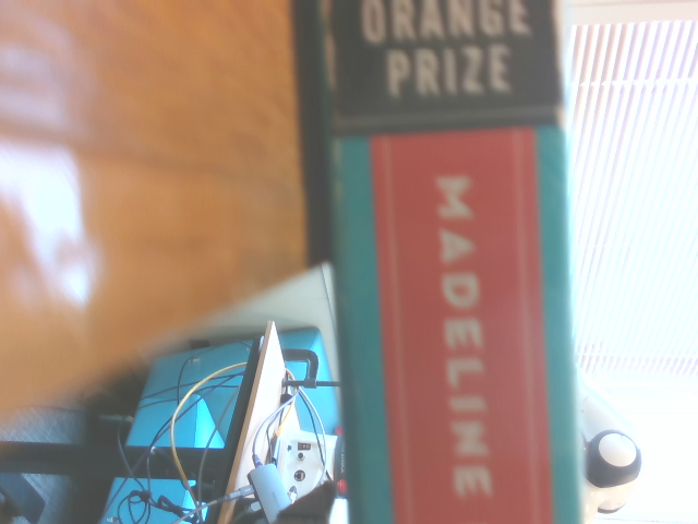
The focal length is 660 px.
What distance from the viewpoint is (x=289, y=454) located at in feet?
4.766

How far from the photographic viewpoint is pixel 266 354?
134.8cm

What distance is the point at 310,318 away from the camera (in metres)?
2.203

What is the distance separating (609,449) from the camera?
1.364 metres

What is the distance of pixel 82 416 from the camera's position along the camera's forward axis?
6.639ft

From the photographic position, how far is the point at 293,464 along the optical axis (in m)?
1.463

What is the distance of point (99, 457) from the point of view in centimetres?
162.6

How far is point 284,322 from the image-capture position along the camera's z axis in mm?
2234

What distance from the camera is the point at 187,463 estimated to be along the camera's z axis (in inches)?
58.26
